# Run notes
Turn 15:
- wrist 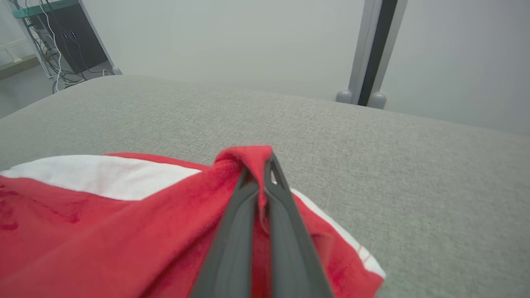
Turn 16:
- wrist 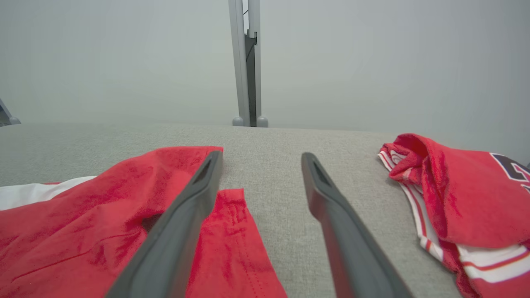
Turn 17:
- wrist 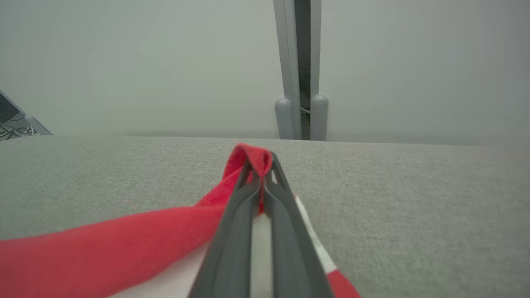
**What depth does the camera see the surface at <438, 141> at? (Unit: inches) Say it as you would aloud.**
twenty inches

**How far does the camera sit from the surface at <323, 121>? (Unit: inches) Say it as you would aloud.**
twenty-one inches

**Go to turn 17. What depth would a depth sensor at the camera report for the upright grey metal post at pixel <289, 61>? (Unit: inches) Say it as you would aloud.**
eighteen inches

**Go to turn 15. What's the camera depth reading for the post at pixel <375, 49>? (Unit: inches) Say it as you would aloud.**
twenty inches

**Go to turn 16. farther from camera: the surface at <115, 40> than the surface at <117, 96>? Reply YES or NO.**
NO

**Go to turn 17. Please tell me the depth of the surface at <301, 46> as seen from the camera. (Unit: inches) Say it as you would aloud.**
eighteen inches

